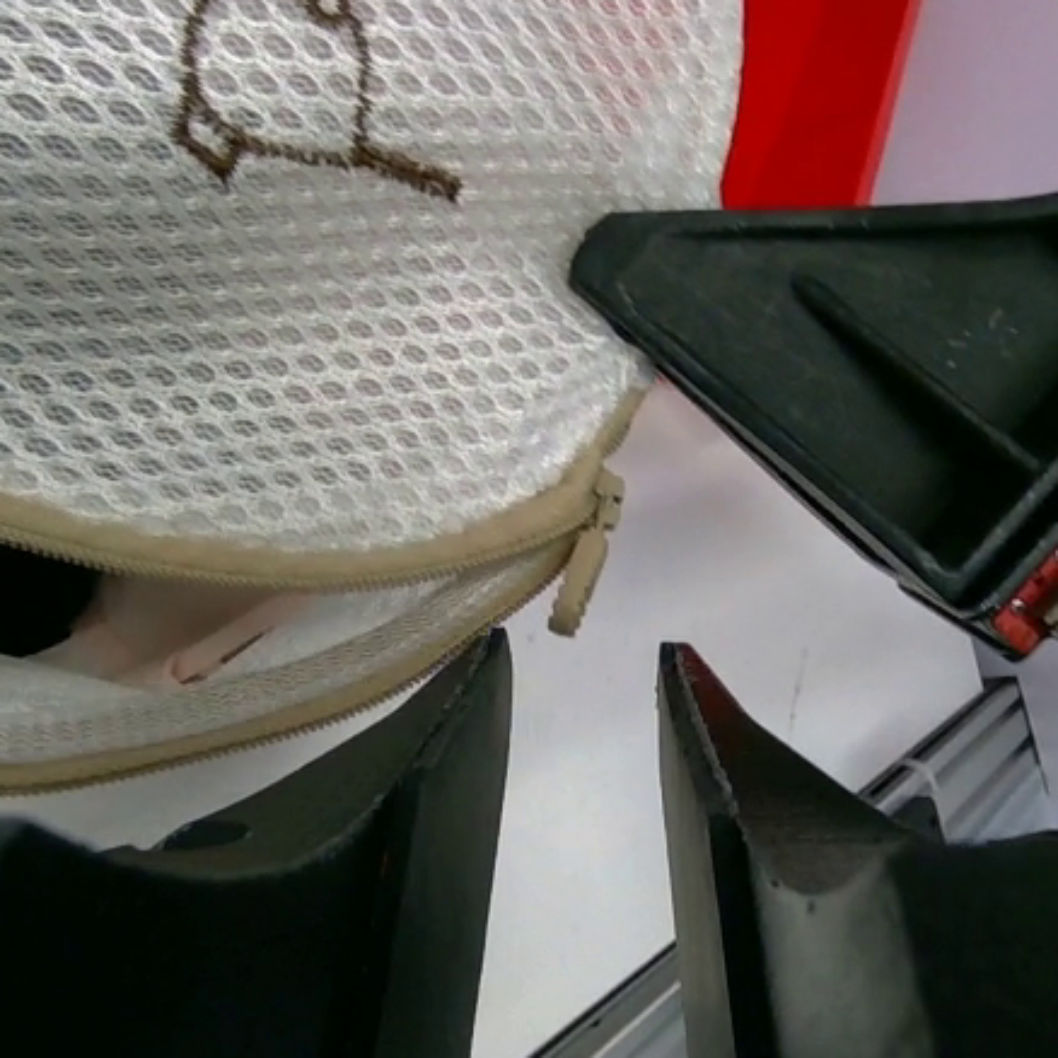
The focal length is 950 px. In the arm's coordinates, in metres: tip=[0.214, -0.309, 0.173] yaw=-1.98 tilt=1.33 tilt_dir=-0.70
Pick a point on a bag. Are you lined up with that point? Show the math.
Bag: pixel (218, 320)
Going straight down, the gripper lands at: (144, 732)
Gap right in the image ~ -0.063 m (measured parallel to the ground, though from here the point appears right of the landing spot)
Gap up in the image ~ 0.033 m
Image right, in the arm's axes = (cos(yaw), sin(yaw)) = (cos(-1.98), sin(-1.98)) = (-0.398, -0.917)
Image up, in the arm's axes = (-sin(yaw), cos(yaw)) = (0.917, -0.398)
Move = gap right * image right + gap up * image up = -0.063 * (-0.398, -0.917) + 0.033 * (0.917, -0.398) = (0.055, 0.045) m
New position = tip + move = (0.214, -0.309) + (0.055, 0.045) = (0.269, -0.264) m
Distance to move = sqrt(0.055**2 + 0.045**2) = 0.071 m
Lined up (within 0.02 m)? 0.071 >= 0.02, so no
